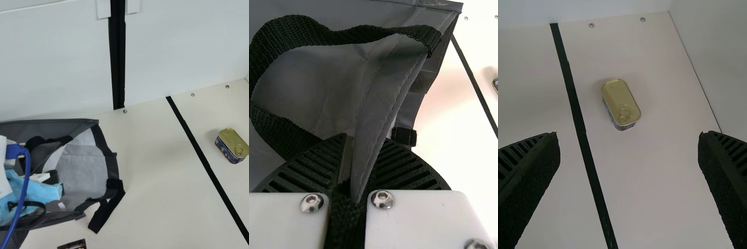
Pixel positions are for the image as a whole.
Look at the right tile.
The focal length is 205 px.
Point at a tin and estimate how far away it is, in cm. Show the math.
Pixel: (621, 104)
Endpoints: (607, 110), (633, 97)
Size in the image = sqrt((633 - 607)^2 + (110 - 97)^2) = 29 px
Physical size: about 5.9 cm
Distance = focal length * physical size / size in the image = 205 * 5.9 / 29 = 41.7 cm
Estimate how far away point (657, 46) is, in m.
0.533
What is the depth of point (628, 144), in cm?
43.6
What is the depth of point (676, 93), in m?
0.499
